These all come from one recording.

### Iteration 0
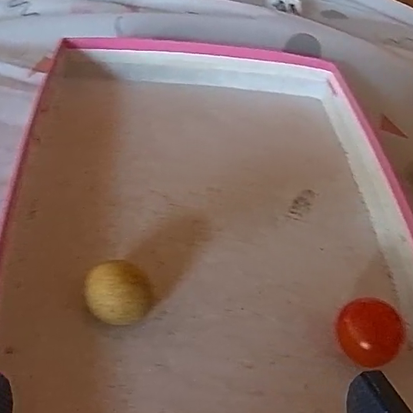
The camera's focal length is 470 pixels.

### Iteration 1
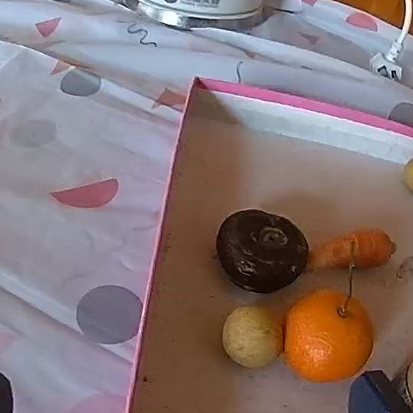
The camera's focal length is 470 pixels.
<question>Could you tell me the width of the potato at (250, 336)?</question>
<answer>1.0 inches.</answer>
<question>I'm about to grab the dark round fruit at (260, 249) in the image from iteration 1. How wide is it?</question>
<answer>1.8 inches.</answer>
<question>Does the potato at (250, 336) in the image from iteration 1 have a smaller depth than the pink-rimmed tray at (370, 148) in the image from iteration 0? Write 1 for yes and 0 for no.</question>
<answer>1</answer>
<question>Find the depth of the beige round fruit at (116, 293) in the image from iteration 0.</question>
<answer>7.1 inches.</answer>
